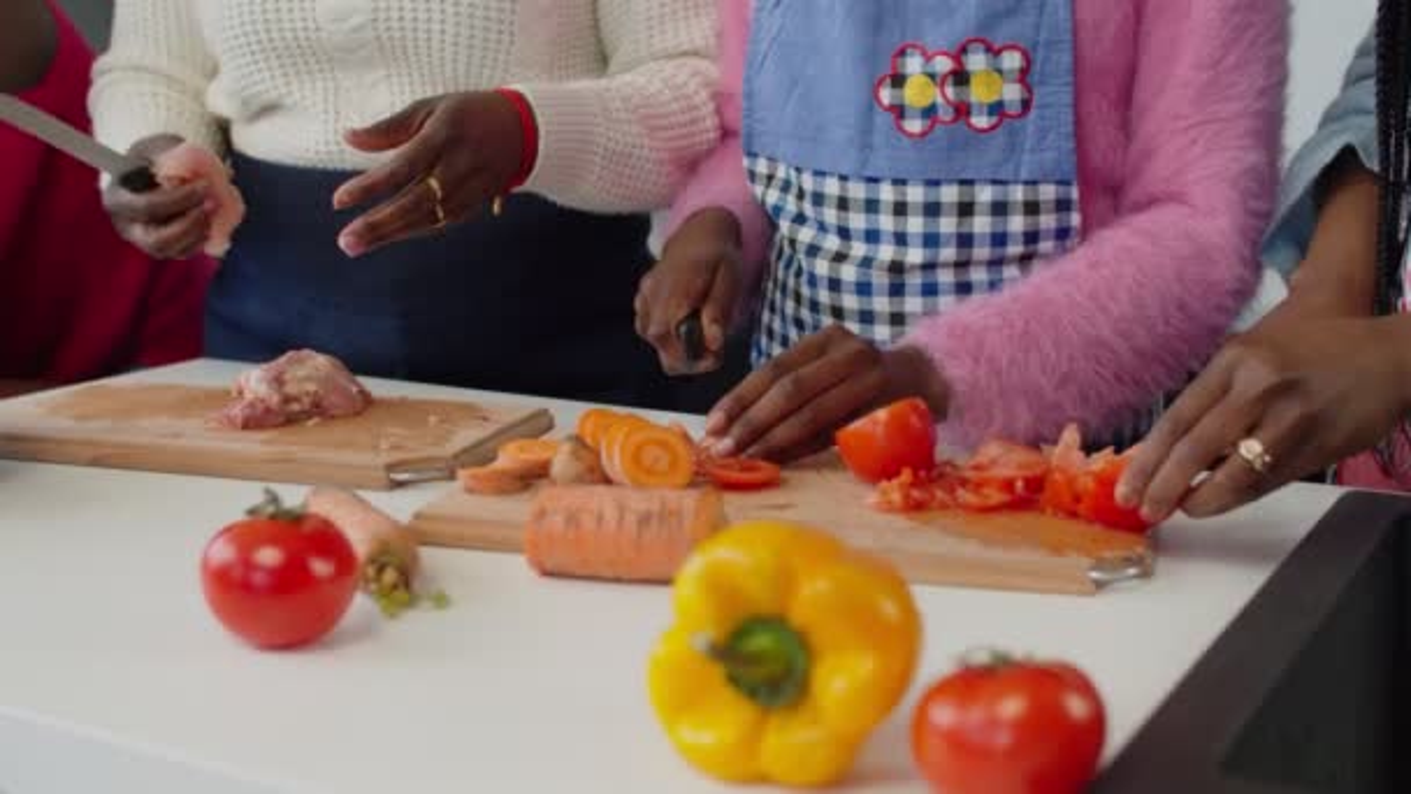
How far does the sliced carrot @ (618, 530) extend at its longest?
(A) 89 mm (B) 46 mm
A
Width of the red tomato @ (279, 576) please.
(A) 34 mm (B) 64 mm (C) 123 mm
B
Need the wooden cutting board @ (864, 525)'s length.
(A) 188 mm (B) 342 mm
B
